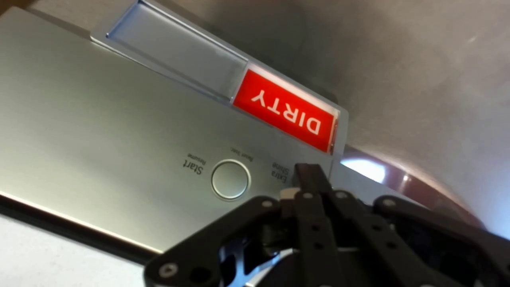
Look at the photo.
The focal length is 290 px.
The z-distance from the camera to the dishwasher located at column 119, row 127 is 15.5 cm.
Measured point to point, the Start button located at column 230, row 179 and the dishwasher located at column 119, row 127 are 6.5 cm apart.
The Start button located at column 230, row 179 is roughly 2.2 cm across.
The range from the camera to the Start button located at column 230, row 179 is 16.5 cm.
